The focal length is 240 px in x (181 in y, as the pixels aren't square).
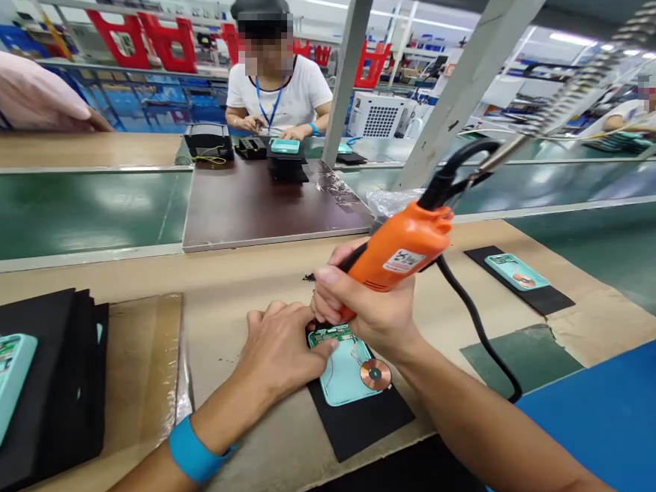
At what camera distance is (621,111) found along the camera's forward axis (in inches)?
87.58

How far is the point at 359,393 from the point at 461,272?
0.35 m

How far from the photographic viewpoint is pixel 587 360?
0.37m

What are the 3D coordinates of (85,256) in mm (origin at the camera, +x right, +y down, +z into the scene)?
(-428, 26, 411)

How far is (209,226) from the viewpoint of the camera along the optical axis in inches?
64.27

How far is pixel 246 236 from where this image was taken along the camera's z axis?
2.02 metres

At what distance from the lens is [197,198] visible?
1.52 m

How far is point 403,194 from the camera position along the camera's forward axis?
1.515 ft

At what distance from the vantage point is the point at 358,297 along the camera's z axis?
0.556 ft

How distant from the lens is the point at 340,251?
0.19 metres

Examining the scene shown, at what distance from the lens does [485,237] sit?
0.59 m

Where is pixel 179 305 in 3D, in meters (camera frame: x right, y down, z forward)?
(-0.216, 0.116, 0.341)

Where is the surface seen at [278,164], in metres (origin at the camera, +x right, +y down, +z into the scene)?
(-0.136, -0.301, 0.654)
